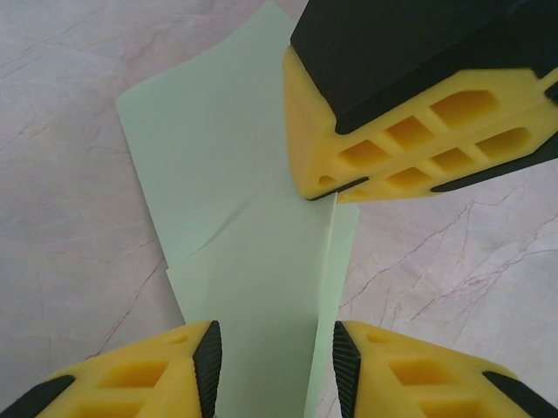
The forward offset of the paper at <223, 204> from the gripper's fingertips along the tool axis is 7.5 centimetres.
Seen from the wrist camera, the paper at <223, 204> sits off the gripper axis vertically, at 0.6 centimetres up.
